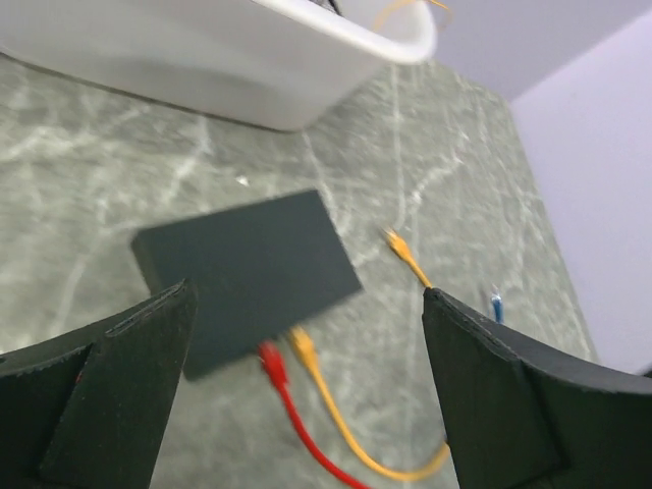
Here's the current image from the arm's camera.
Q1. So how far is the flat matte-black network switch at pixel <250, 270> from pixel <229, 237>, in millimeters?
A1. 27

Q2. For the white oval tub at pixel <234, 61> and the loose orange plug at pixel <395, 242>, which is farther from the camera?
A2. loose orange plug

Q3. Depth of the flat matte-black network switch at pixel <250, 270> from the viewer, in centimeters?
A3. 28.5

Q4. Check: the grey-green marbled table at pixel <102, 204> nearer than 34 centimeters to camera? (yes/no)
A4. Yes

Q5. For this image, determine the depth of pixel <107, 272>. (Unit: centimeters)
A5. 25.2

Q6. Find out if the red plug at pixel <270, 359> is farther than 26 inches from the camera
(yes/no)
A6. No

